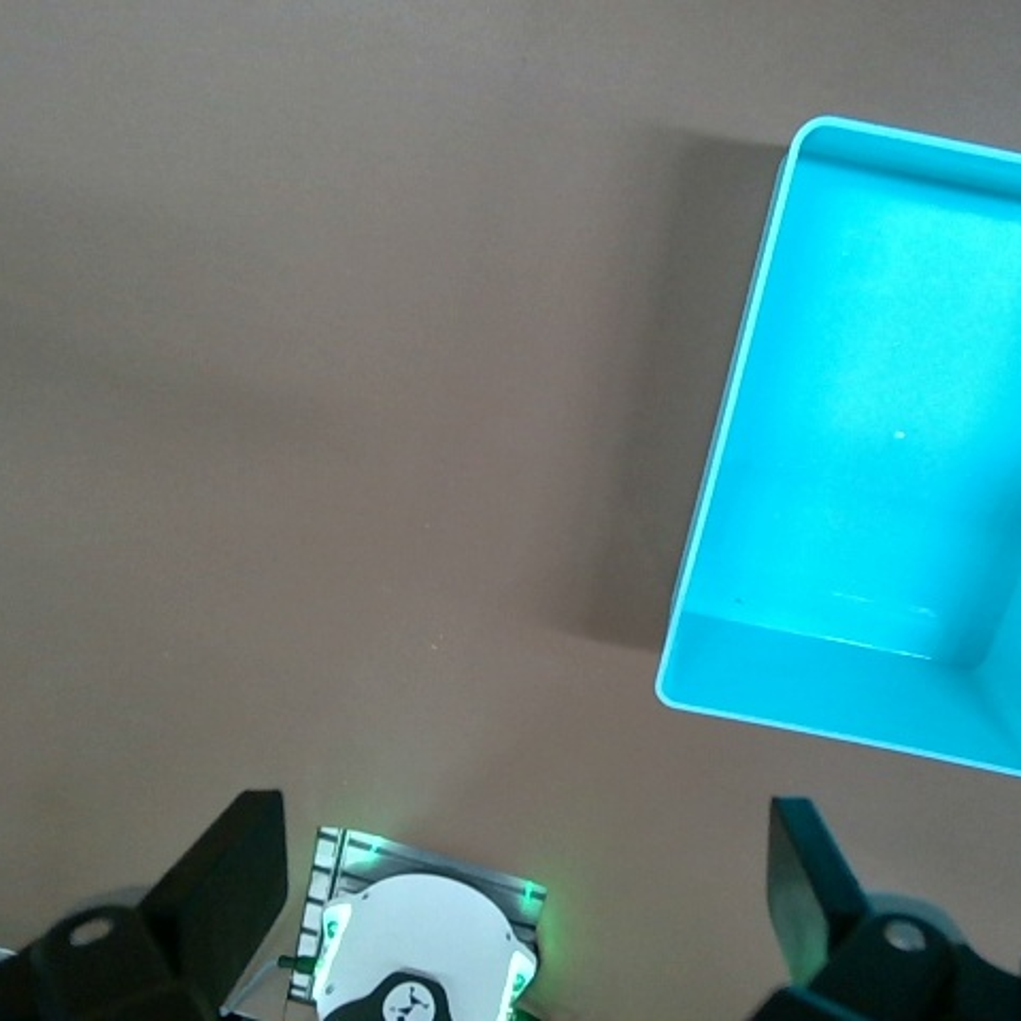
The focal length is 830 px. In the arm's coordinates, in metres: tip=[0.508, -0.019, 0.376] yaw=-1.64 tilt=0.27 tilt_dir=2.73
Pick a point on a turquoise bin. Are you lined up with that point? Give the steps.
Turquoise bin: pixel (998, 360)
Going straight down, the gripper lands at: (621, 387)
Offset right in the picture ≈ 0.227 m
Offset up in the picture ≈ 0.020 m
Picture right, in the arm's axes = (cos(yaw), sin(yaw)) = (cos(-1.64), sin(-1.64)) = (-0.069, -0.998)
Picture up, in the arm's axes = (-sin(yaw), cos(yaw)) = (0.998, -0.069)
Move = offset right * picture right + offset up * picture up = 0.227 * (-0.069, -0.998) + 0.020 * (0.998, -0.069) = (0.004, -0.228) m
Goal = tip + move = (0.508, -0.019) + (0.004, -0.228) = (0.512, -0.247) m
Length of the move = sqrt(0.004^2 + (-0.228)^2) = 0.228 m
Lined up (within 0.02 m)? 0.228 >= 0.02, so no
